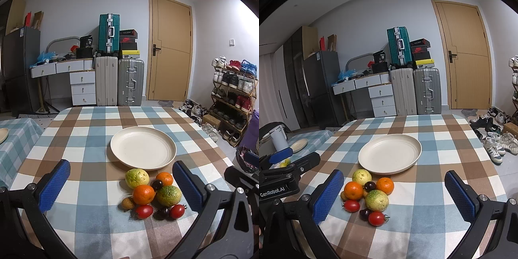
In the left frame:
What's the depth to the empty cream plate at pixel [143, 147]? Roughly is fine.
That's 41 centimeters.
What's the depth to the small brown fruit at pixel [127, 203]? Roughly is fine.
That's 22 centimeters.
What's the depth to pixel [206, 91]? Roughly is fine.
That's 215 centimeters.
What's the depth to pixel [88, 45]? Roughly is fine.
That's 148 centimeters.
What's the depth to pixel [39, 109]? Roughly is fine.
That's 191 centimeters.
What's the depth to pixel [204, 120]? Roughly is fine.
That's 161 centimeters.
